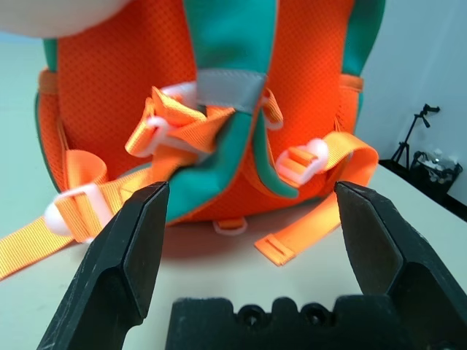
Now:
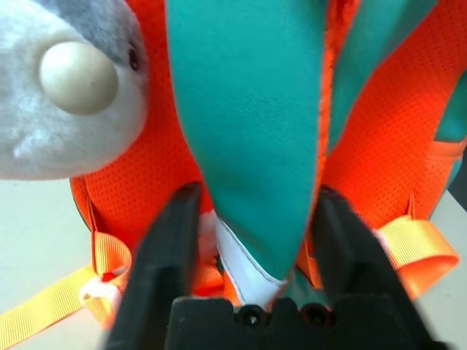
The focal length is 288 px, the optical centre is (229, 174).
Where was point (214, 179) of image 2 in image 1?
[204, 22]
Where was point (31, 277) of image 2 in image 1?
out of view
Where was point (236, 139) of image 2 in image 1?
out of view
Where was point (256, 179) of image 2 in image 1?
[237, 11]
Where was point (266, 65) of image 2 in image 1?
out of view
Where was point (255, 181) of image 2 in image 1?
[237, 13]
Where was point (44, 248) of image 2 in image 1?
out of view
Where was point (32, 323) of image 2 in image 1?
out of view
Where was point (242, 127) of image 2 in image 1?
out of view
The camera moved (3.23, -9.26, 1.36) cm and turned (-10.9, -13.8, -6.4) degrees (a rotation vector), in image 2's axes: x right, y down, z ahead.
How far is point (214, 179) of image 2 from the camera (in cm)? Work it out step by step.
Same point in image 1: (204, 22)
Lens distortion: small
Corrected for the turn = (204, 22) rotated by (10.9, 13.8, 6.4) degrees = (298, -58)
Parallax in y = -58 - 179 = -237 px
Pixels from centre = -58 - 174 = -232 px
Depth = (focal length * move down - pixels from centre * move ahead) / parallax = (288 * (-9.26) - (-232) * 1.36) / (-237) = (-2666.88 - (-315.52)) / (-237) = -2351.36 / (-237) = 9.9 cm
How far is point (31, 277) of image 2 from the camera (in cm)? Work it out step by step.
Same point in image 1: out of view, so can't triangulate
Depth ≈ 21.4 cm
